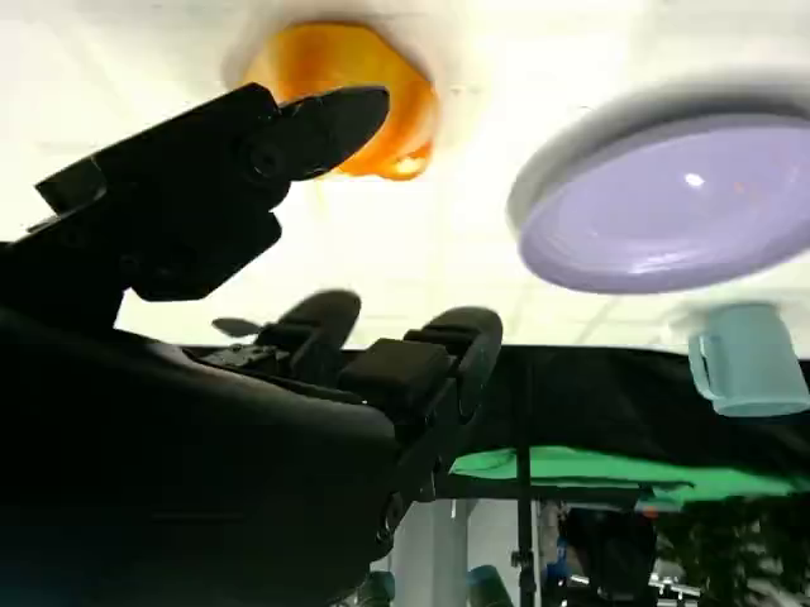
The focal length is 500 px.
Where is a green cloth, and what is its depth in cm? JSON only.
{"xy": [561, 467], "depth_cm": 96.3}
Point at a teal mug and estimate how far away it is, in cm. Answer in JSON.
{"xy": [743, 366], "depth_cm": 45.7}
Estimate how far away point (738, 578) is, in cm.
349.5
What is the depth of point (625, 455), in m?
0.90
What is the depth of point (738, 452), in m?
0.92
